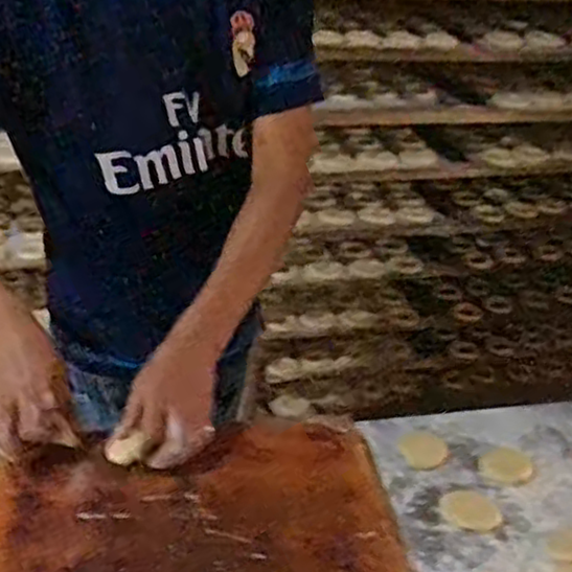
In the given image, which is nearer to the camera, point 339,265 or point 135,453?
point 135,453

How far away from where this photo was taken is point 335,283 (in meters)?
1.90

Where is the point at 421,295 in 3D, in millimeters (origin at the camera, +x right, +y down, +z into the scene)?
(358, 30, 1936)

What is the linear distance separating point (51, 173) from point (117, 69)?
0.517ft

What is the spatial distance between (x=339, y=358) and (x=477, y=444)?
1.05 metres

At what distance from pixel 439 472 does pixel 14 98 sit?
690mm

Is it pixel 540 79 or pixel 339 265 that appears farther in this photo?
pixel 339 265

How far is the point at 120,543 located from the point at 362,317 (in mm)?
1254

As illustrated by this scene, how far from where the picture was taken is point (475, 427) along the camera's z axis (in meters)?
0.94

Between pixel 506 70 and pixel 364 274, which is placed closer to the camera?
pixel 506 70

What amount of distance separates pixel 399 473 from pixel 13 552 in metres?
0.43

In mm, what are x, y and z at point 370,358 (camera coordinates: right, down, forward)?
(229, 197, 1965)

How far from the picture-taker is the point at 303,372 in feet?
6.41

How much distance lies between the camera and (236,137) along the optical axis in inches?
40.34

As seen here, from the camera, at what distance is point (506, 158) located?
1.83 metres

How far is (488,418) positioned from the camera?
953mm

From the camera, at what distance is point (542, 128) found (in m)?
1.76

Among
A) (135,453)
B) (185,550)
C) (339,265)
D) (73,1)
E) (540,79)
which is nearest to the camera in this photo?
(185,550)

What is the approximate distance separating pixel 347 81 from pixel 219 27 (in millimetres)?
865

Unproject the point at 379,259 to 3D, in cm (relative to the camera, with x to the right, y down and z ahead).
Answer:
(23.8, -5.9, 188.7)

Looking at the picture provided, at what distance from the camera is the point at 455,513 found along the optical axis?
2.657 feet

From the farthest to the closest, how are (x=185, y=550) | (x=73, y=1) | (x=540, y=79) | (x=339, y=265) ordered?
1. (x=339, y=265)
2. (x=540, y=79)
3. (x=73, y=1)
4. (x=185, y=550)

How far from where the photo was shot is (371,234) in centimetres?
186.2
